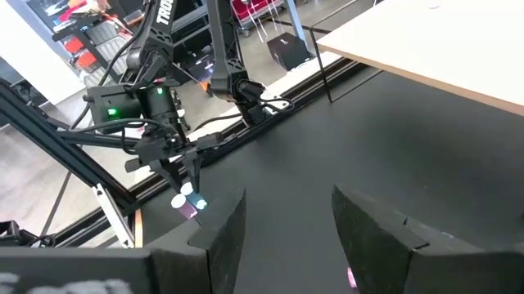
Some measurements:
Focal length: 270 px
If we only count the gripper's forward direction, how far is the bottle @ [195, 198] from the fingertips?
13.3 in

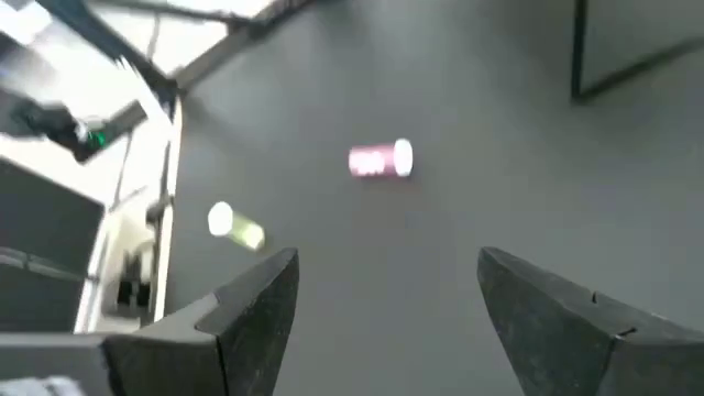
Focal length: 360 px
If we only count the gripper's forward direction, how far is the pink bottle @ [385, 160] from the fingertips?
9.8 in

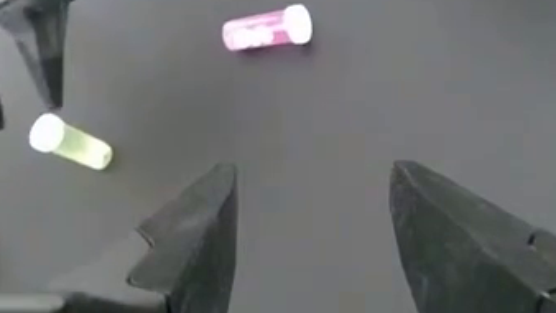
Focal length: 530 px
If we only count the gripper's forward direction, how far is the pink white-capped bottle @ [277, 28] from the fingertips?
10.7 in

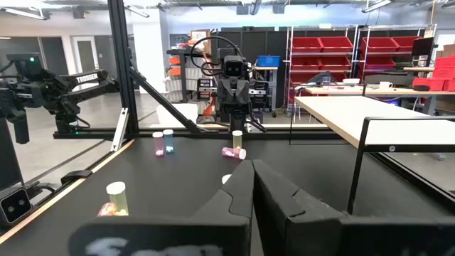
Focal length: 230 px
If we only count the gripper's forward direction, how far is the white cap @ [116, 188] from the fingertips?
8.1 in

